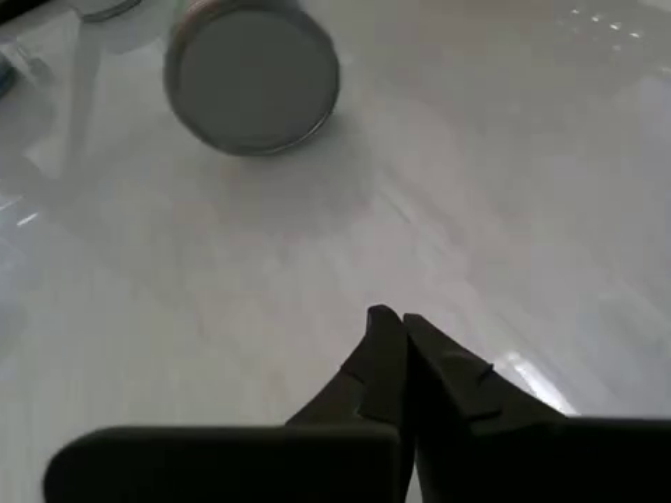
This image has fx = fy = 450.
> Determine whether point (582, 112) is positioned farther from the camera than point (642, 267).
a) Yes
b) No
a
> Is point (208, 231) less than 60 cm out from the lens?
a) Yes
b) No
a
> Judging from the image, how far is point (208, 231) from point (269, 88)?
a) 4 cm
b) 8 cm
b
> How far does point (269, 88) lie from the point of view of this shot?
a) 23 cm
b) 41 cm
a
